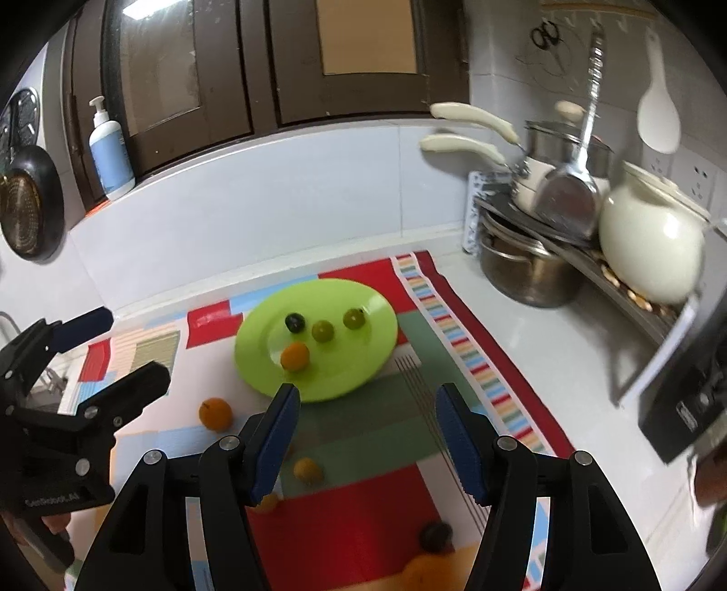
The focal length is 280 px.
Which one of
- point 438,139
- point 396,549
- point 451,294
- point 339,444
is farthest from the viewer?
point 451,294

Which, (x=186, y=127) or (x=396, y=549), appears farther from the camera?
(x=186, y=127)

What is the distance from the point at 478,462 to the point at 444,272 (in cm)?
42.5

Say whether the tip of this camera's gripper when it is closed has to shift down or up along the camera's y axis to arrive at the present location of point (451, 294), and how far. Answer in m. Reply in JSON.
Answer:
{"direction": "up", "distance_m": 0.065}

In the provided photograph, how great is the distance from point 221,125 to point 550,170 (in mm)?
480

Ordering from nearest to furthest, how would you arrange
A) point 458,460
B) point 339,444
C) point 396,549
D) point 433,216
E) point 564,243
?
point 458,460 → point 396,549 → point 339,444 → point 564,243 → point 433,216

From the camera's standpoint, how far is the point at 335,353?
344 mm

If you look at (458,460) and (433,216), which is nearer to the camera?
(458,460)

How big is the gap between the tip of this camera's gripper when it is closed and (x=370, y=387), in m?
0.185

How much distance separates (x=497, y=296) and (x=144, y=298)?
0.608 metres

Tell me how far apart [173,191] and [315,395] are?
34.8 cm

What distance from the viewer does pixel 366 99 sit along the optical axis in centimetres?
36.2

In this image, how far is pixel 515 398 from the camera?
27.6 centimetres

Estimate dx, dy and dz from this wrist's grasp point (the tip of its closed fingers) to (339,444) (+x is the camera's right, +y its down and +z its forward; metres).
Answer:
(-0.030, 0.095, 0.128)

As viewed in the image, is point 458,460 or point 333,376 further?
point 333,376

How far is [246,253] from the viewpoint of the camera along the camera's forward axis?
16.14 inches

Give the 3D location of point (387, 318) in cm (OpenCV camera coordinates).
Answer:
(2.5, 0.8, 36.2)

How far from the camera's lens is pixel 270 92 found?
31.2 cm

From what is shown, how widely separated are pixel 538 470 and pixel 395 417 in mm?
223

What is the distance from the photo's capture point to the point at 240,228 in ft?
1.253

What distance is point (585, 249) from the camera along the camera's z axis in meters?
0.273

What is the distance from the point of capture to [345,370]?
31.9cm

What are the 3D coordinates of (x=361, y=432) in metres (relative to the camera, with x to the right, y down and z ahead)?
(-0.007, 0.121, 0.267)

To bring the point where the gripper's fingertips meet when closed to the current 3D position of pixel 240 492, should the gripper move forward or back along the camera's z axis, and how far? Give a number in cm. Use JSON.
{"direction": "back", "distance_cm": 7.1}

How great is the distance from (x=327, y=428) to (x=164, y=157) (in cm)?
47.4

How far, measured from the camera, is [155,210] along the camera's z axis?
0.310 meters

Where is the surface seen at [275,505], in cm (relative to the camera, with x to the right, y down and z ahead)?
(-8.4, 17.5, 20.0)
